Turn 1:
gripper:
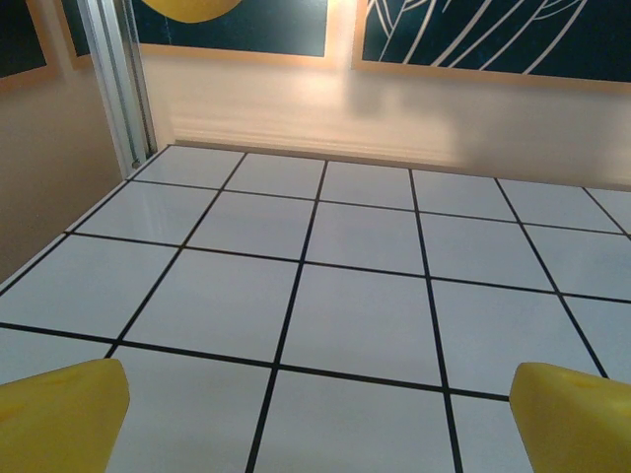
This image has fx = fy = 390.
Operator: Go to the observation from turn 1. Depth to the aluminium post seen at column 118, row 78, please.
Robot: Estimated at 44.5 centimetres.
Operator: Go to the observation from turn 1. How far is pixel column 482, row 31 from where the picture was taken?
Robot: I'd estimate 39.8 centimetres.
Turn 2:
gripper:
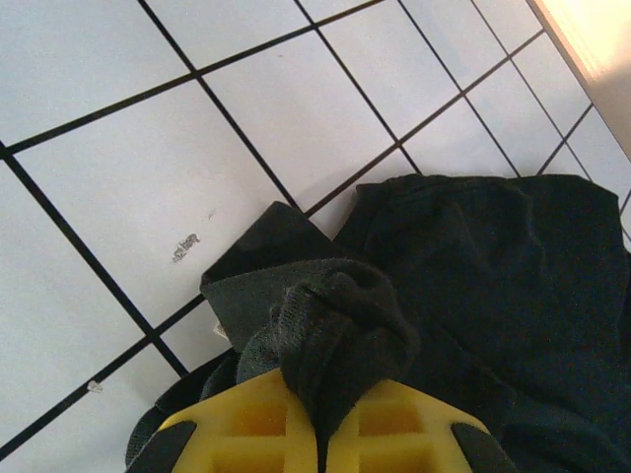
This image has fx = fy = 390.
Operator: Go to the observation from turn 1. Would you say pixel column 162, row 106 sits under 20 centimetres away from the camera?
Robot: no
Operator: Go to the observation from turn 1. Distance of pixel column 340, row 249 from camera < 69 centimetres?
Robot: yes
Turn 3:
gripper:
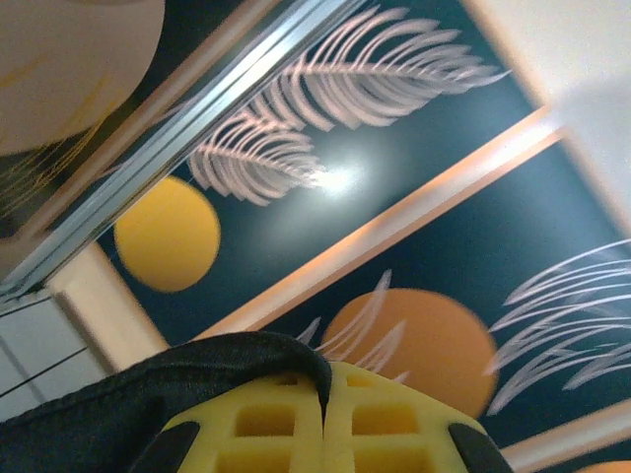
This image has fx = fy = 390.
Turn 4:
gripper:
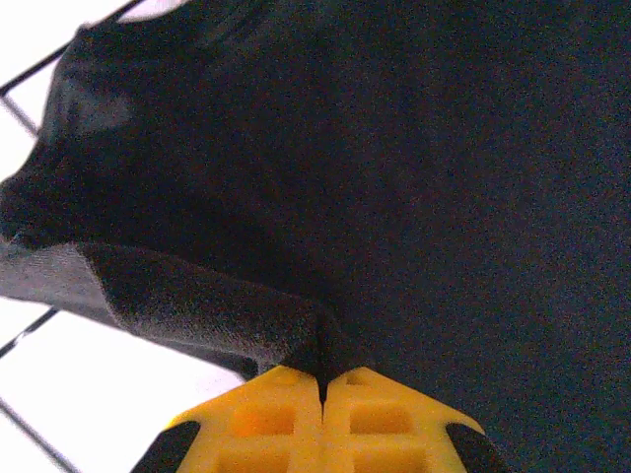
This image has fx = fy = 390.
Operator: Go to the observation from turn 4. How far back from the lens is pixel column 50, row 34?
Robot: I'd estimate 19.9 centimetres.
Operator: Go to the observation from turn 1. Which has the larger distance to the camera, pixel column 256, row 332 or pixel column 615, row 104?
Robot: Pixel column 615, row 104 is deeper.
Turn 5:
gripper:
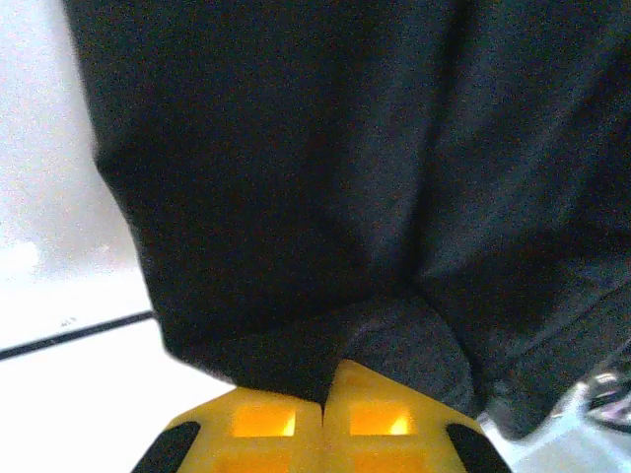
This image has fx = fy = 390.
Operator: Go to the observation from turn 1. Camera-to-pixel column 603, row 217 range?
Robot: The camera is 39.5 centimetres from pixel column 603, row 217.
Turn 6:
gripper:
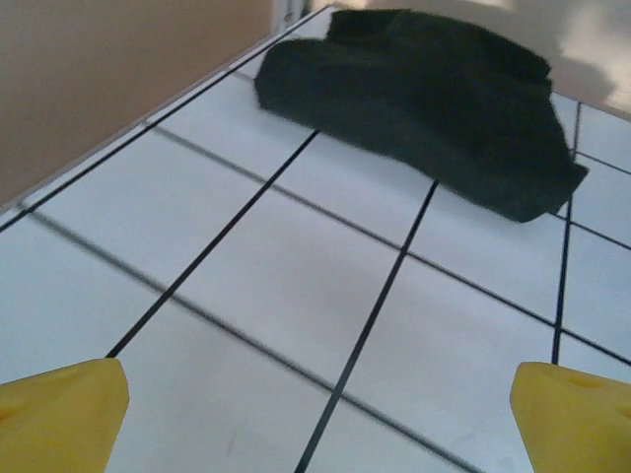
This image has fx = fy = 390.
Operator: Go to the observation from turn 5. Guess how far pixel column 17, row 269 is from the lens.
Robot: The depth is 9.8 centimetres.
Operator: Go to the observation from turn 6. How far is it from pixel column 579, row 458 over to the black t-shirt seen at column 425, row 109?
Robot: I get 22.6 centimetres.
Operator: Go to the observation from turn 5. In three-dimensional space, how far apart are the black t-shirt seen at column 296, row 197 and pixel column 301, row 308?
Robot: About 3.7 centimetres apart.
